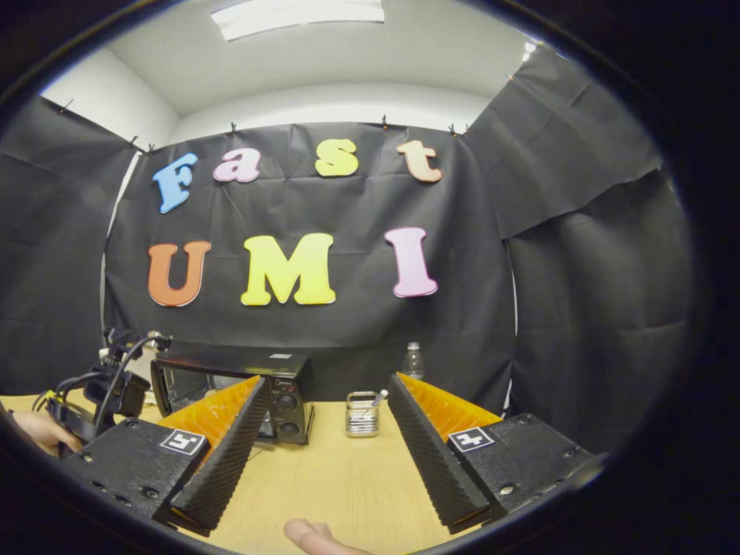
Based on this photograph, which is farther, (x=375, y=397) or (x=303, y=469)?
(x=375, y=397)

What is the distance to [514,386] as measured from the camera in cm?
82.1

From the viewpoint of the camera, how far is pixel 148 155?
84.9cm

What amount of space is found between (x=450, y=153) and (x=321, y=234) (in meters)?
0.853

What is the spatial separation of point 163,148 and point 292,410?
1659 mm

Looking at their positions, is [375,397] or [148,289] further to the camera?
[148,289]

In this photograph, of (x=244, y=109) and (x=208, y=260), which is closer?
(x=208, y=260)

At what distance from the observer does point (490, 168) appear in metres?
0.998

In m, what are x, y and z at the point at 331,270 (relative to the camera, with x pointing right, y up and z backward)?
(-0.144, 0.028, -0.910)

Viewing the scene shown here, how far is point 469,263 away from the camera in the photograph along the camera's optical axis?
949 millimetres

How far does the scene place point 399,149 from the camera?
1.085m

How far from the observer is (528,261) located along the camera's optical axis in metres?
0.832

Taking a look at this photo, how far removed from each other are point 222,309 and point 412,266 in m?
0.743

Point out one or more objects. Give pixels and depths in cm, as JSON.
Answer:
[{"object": "oven", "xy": [284, 393], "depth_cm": 40.2}]

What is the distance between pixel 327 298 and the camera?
2.889ft

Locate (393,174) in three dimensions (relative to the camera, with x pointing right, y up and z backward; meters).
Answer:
(0.125, 0.528, -1.039)

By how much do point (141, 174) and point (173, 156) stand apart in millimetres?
231

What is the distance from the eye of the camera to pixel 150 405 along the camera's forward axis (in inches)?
15.13
